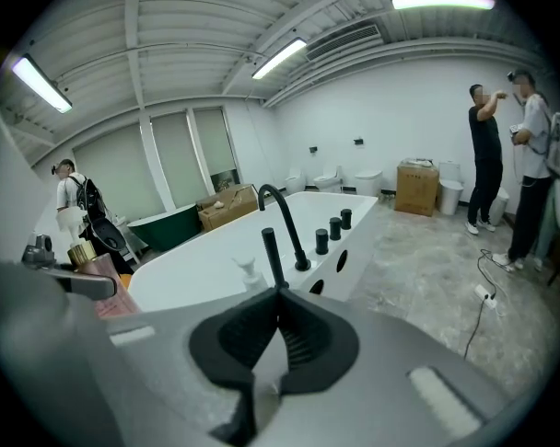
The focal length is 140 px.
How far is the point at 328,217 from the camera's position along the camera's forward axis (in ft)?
3.774

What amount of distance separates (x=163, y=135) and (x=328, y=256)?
3553 millimetres

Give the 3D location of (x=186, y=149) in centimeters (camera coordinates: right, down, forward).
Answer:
(-199.9, -157.7, 243.3)

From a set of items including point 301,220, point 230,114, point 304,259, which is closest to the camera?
point 304,259

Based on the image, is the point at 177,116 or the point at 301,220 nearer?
the point at 301,220

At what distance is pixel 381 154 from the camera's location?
2.188m

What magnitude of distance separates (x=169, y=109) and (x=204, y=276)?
3381mm

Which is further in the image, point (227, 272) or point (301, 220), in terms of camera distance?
point (301, 220)

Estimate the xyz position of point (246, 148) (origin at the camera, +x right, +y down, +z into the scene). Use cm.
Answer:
(-85.5, -190.8, 323.0)

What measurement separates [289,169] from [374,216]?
370.3 centimetres

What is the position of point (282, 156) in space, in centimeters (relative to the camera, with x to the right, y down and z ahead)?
(7.0, -200.8, 394.1)

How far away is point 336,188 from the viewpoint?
9.336ft

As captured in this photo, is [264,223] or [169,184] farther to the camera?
[169,184]

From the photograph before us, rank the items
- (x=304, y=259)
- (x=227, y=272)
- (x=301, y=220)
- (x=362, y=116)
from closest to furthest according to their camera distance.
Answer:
(x=304, y=259) < (x=227, y=272) < (x=301, y=220) < (x=362, y=116)

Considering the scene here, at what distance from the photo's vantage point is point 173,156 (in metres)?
2.302

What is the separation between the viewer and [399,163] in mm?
2017

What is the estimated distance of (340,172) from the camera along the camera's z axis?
275.7 cm

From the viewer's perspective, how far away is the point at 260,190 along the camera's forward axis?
1.673ft

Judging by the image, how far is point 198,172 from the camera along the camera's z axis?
2714mm

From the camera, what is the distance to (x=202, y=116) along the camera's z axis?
96.09 inches

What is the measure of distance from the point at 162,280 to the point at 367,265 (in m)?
1.449

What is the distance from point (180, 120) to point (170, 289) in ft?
11.010

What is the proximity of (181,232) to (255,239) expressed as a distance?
188.5 cm
